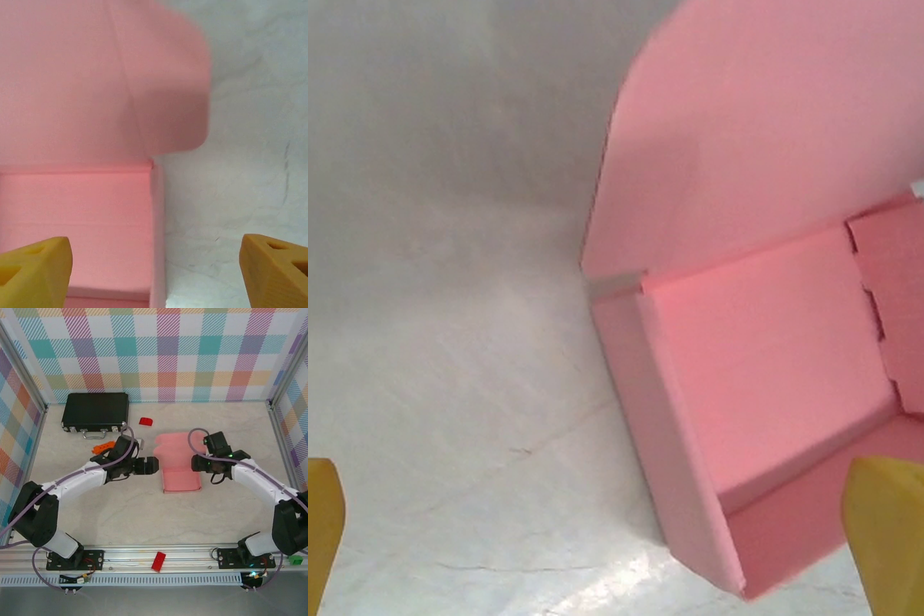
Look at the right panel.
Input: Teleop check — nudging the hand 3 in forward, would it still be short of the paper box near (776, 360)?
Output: yes
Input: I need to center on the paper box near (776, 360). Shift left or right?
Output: right
